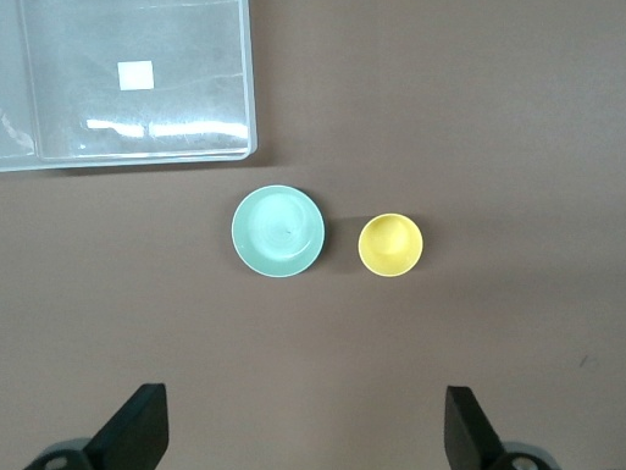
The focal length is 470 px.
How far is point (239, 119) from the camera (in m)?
0.629
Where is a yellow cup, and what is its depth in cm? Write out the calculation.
Position in the image: (392, 244)
Edge pixels: (358, 245), (422, 245)
Size in pixels = 422 - 358 = 64 px
Actual size: about 8.1 cm
Depth = focal length * actual size / size in pixels = 470 * 8.1 / 64 = 59.5 cm
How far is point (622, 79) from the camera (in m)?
0.620
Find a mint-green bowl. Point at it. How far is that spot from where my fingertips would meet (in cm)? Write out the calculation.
Where the fingertips would meet: at (306, 414), depth: about 16.4 cm
Mint-green bowl: at (280, 232), depth: about 65.0 cm
Forward = object depth - fingertip depth = 65.0 - 16.4 = 48.6 cm
Right of the fingertips: about -6.6 cm
Down from the fingertips: about -6.7 cm
Total distance = sqrt(forward^2 + right^2 + down^2) = sqrt(48.6^2 + (-6.6)^2 + (-6.7)^2) = 49.5 cm
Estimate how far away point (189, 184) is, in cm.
64.3
